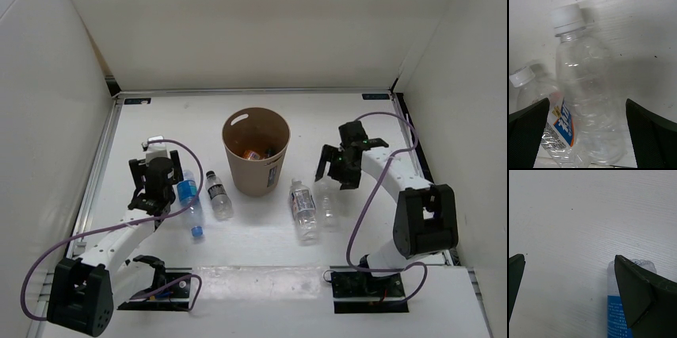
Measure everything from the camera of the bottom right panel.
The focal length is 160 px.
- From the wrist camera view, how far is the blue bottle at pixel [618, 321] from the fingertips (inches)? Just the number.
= 4.0
